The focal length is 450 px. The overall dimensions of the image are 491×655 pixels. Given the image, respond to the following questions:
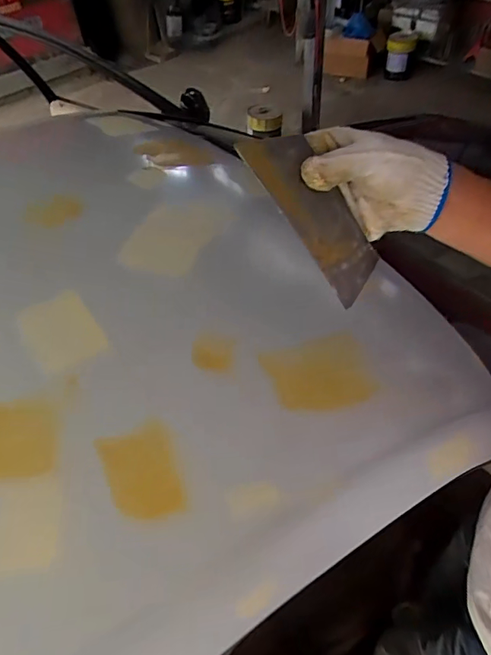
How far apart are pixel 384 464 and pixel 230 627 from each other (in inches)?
7.89

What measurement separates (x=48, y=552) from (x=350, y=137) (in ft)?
1.380

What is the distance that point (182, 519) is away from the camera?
39.6cm

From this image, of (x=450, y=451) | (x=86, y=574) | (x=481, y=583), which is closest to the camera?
(x=86, y=574)

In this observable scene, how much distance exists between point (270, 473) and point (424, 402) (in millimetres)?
215

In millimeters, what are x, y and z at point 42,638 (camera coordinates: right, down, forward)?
(-155, 239, 342)

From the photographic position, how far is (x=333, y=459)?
44.2 centimetres

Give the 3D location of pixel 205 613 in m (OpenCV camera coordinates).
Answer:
(-0.033, 0.235, 0.367)

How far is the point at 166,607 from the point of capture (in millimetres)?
364

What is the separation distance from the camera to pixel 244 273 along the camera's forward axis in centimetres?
61.8

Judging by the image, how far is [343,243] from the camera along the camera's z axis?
0.351m

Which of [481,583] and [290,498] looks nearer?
[290,498]

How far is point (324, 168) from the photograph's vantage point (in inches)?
12.95

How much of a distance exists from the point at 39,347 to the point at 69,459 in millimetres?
139

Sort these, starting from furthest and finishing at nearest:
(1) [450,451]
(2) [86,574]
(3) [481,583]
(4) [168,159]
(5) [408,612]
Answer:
(5) [408,612], (4) [168,159], (3) [481,583], (1) [450,451], (2) [86,574]

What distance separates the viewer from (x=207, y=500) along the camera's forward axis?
40.8 centimetres

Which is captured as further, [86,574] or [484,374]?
[484,374]

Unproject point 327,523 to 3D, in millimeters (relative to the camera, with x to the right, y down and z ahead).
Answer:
(76, 181, 411)

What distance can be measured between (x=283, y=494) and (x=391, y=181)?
0.953 feet

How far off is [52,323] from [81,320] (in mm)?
32

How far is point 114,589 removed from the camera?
14.31 inches

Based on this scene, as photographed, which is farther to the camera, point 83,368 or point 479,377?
point 479,377

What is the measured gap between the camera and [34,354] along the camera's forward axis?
0.495m
